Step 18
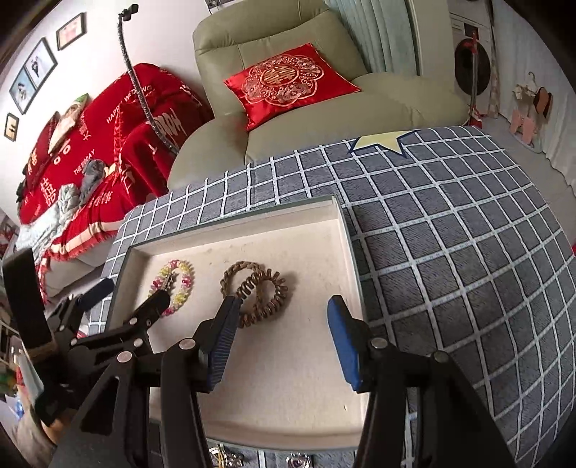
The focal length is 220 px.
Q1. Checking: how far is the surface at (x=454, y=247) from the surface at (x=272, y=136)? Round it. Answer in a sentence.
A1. In the real scene, the surface at (x=454, y=247) and the surface at (x=272, y=136) are separated by 55 cm, point to point.

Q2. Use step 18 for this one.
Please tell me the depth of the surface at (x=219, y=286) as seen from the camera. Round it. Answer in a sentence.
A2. From the lens, the surface at (x=219, y=286) is about 22 cm away.

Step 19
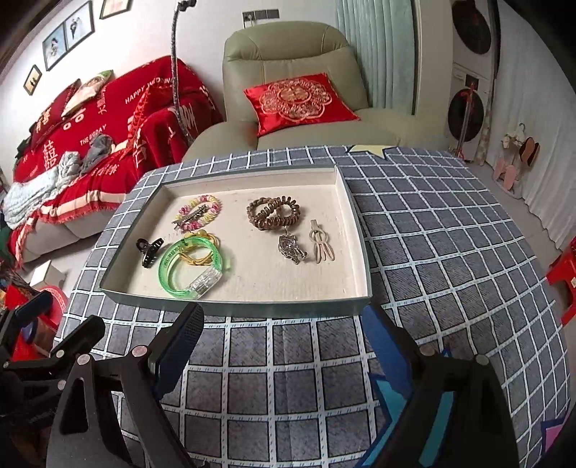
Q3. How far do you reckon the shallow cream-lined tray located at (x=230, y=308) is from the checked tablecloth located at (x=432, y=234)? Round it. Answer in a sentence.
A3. The segment joining the shallow cream-lined tray located at (x=230, y=308) and the checked tablecloth located at (x=432, y=234) has a length of 25 cm.

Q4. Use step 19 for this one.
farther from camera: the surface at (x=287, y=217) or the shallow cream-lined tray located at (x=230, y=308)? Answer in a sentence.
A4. Seen from the camera, of the surface at (x=287, y=217) and the shallow cream-lined tray located at (x=230, y=308) the further one is the surface at (x=287, y=217).

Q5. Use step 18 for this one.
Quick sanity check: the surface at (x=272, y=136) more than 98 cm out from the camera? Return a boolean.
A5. false

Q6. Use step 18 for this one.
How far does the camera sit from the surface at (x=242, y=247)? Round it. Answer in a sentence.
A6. Measured from the camera, the surface at (x=242, y=247) is 24 cm away.

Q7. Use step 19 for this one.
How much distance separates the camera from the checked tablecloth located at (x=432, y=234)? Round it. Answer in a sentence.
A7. Relative to the camera, the checked tablecloth located at (x=432, y=234) sits at a depth of 24 cm.

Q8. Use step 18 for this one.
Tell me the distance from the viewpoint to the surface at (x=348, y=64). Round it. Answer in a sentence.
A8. The camera sees the surface at (x=348, y=64) at a depth of 74 cm.

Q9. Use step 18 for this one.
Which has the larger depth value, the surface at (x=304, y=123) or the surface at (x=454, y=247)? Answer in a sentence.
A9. Of the surface at (x=304, y=123) and the surface at (x=454, y=247), the one with the larger depth is the surface at (x=304, y=123).

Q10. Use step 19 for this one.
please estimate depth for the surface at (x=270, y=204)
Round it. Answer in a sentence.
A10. The distance between the lens and the surface at (x=270, y=204) is 26 cm.

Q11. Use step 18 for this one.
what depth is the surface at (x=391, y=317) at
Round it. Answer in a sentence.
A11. The surface at (x=391, y=317) lies at roughly 16 cm from the camera.

